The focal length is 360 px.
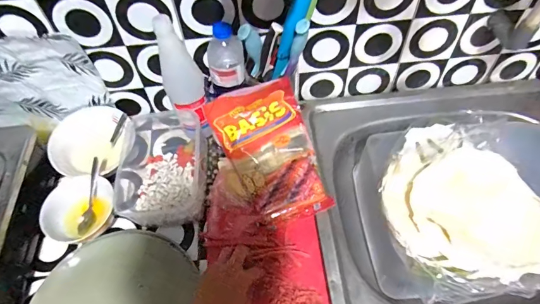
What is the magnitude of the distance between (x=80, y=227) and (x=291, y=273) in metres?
0.360

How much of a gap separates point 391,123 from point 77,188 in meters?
0.607

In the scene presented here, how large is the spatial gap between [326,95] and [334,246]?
1.023ft

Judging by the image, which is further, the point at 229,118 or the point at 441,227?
the point at 229,118

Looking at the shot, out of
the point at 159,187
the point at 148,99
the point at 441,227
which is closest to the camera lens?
the point at 441,227

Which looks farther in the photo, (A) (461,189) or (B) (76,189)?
(B) (76,189)

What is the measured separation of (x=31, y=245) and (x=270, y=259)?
38.9 centimetres

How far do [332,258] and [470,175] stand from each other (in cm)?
25.1

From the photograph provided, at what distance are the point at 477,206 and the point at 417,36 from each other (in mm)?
310

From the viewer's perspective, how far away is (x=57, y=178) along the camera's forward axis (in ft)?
2.195

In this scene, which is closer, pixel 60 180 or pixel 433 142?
pixel 433 142

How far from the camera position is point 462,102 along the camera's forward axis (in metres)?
0.719

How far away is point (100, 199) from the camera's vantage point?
63.0 centimetres

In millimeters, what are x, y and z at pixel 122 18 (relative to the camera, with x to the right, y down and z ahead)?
(-230, -209, 567)

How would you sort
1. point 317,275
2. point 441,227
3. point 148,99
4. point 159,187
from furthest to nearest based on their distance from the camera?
point 148,99, point 159,187, point 317,275, point 441,227

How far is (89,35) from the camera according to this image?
23.13 inches

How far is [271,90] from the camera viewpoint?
0.600m

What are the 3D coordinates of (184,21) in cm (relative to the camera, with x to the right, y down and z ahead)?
(-13.7, -20.8, 57.9)

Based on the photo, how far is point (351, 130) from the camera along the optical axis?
733 mm

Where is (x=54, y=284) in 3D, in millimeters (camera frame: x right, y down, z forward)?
(-327, 201, 550)

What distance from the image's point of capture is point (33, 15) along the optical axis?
1.780 feet

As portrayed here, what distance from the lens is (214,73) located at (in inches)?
24.05

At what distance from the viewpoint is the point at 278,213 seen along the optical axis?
1.976 ft
